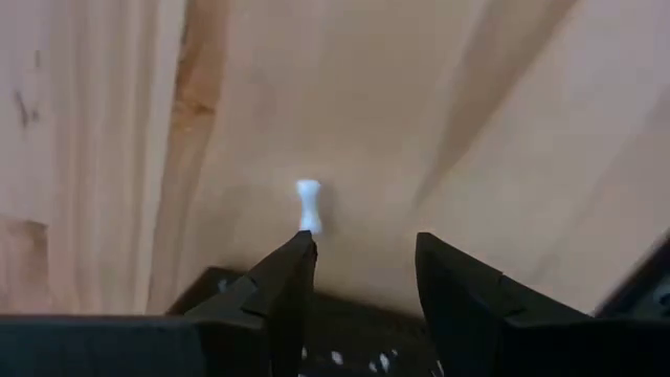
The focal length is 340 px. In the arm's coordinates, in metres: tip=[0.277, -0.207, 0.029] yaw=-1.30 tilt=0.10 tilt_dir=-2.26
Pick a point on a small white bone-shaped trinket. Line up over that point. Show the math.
Small white bone-shaped trinket: at (307, 202)
Spot straight below the gripper: (356, 199)
Offset right in the picture: about -0.021 m
Offset up in the picture: about 0.000 m
Picture right, in the arm's axes = (cos(yaw), sin(yaw)) = (cos(-1.30), sin(-1.30)) = (0.267, -0.964)
Picture up, in the arm's axes = (-sin(yaw), cos(yaw)) = (0.964, 0.267)
Move = offset right * picture right + offset up * picture up = -0.021 * (0.267, -0.964) + 0.000 * (0.964, 0.267) = (-0.006, 0.020) m
Target = tip + move = (0.277, -0.207) + (-0.006, 0.020) = (0.271, -0.187) m
Length of the move = sqrt((-0.006)^2 + 0.020^2) = 0.021 m
Lined up to begin with (within 0.02 m)? 0.021 >= 0.02, so no
